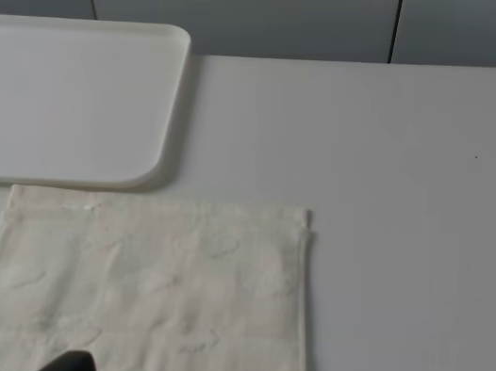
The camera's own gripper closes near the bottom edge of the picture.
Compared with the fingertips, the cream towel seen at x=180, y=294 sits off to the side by 9.3cm left.
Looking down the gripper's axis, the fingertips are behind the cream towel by 27.4cm.
